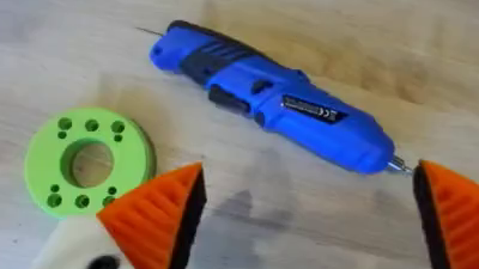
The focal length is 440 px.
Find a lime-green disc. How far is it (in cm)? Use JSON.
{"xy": [85, 126], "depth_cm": 33.3}
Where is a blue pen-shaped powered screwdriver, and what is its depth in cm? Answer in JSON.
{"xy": [255, 87], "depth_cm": 33.3}
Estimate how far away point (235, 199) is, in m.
0.355
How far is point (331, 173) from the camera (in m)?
0.369
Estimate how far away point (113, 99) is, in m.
0.358
